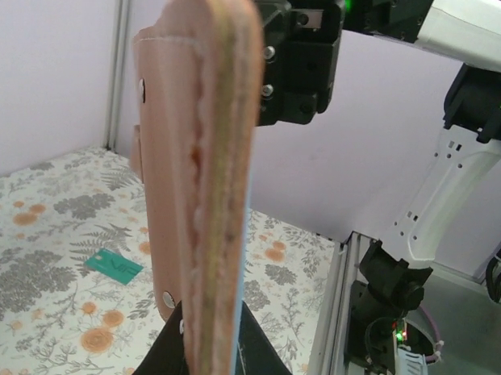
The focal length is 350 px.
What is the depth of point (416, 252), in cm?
47.5
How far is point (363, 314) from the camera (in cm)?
56.5
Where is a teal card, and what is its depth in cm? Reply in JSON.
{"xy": [106, 261], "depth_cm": 59.1}
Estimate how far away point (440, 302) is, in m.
0.680
